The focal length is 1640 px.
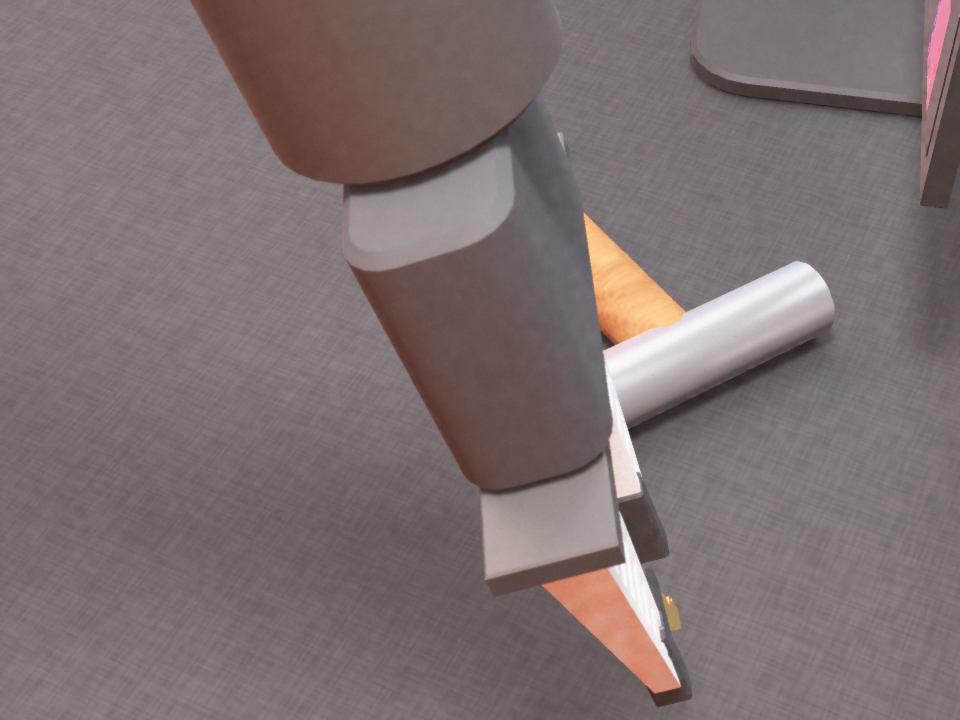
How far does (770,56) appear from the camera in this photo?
0.67 m

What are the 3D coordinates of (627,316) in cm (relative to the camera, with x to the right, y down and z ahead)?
(4.9, -1.4, 54.7)

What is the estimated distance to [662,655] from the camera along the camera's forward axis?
13.45 inches

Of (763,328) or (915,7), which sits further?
(915,7)

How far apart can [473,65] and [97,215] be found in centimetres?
39.4

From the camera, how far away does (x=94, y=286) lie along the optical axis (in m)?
0.59

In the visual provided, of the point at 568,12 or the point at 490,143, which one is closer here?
the point at 490,143

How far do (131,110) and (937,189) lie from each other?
334 millimetres

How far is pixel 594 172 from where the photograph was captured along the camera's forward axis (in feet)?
2.08

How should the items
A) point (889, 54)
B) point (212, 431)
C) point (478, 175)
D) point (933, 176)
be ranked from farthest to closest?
point (889, 54), point (212, 431), point (933, 176), point (478, 175)

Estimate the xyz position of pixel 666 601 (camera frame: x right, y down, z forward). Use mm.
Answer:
(45, 58, 393)

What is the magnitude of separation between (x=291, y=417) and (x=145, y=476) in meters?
0.05

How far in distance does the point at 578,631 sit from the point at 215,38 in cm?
27.4

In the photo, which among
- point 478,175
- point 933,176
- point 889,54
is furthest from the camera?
point 889,54

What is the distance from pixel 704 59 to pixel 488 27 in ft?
1.42

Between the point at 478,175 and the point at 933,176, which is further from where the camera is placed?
the point at 933,176

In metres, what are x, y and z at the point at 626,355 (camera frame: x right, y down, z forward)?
(0.047, -0.001, 0.528)

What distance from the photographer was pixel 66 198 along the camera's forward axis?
2.046 ft

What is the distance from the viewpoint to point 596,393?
0.927 feet

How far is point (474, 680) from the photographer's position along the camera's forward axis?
1.555ft

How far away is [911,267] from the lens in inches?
23.42

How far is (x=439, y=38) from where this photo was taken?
0.24m

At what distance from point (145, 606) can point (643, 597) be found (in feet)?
0.68
